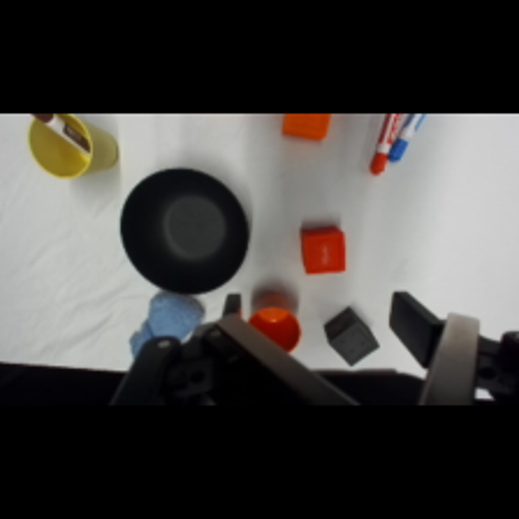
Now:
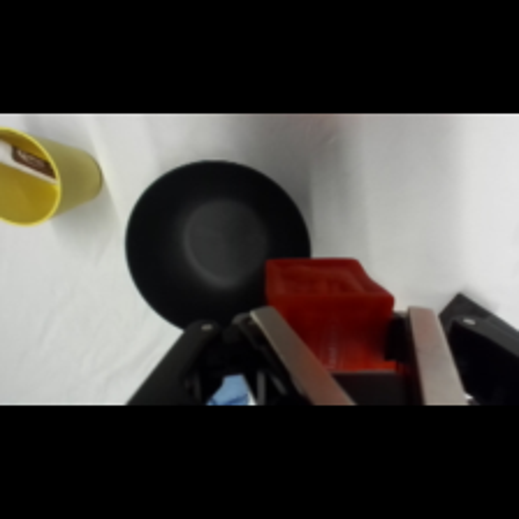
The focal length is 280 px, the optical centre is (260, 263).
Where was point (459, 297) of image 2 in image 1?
[348, 310]
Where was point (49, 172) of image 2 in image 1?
[86, 147]
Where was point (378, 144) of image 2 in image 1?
[314, 190]
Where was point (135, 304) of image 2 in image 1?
[115, 254]
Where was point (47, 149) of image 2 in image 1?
[89, 130]
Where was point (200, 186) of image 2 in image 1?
[186, 183]
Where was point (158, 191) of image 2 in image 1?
[156, 179]
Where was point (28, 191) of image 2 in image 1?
[62, 152]
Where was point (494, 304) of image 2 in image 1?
[370, 321]
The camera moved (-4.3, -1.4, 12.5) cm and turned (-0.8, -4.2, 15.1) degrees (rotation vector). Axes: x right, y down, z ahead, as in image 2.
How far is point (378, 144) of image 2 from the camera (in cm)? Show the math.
Same point in image 1: (314, 190)
Lens distortion: small
Without the rotation = (314, 190) rotated by (0.8, 4.2, -15.1) degrees = (314, 170)
Disparity in x = 314 − 378 = -64 px
Pixels from centre = 314 − 260 = 54 px
Depth = (focal length × move right − pixels from centre × move ahead) / disparity = (280 × (-4.3) − 54 × 12.5) / (-64) = (-1204 − 675) / (-64) = -1879 / (-64) = 29.4 cm
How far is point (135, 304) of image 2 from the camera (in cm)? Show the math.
Same point in image 1: (115, 254)
Lens distortion: small
Without the rotation = (115, 254) rotated by (0.8, 4.2, -15.1) degrees = (142, 285)
Disparity in y = 285 − 304 = -19 px
Pixels from centre = 285 − 263 = 22 px
Depth = (focal length × move down − pixels from centre × move ahead) / disparity = (280 × (-1.4) − 22 × 12.5) / (-19) = (-392 − 275) / (-19) = -667 / (-19) = 35.1 cm
